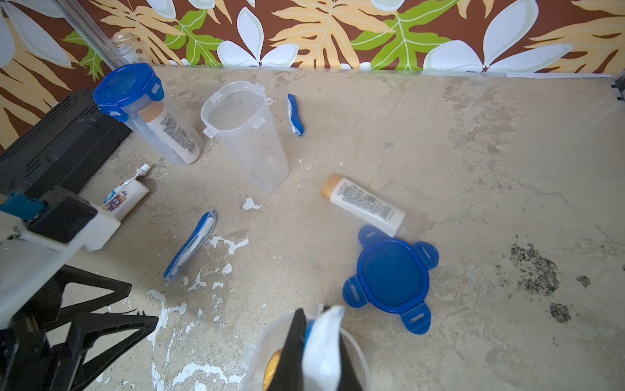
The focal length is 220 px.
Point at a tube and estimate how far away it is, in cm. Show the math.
Location: (341, 192)
Edges: (325, 183), (400, 225)
Span in the image = √((400 - 325)² + (225 - 183)²) = 86 px
Physical span ≈ 11.6 cm
Depth = focal length · physical span / span in the image = 220 · 11.6 / 86 = 29.7 cm
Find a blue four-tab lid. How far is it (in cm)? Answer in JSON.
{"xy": [133, 80], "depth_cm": 30.8}
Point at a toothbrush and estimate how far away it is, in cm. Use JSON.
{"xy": [202, 231], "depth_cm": 33.6}
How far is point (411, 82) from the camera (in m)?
0.436
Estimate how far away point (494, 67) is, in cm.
43.4
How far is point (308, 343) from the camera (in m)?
0.075
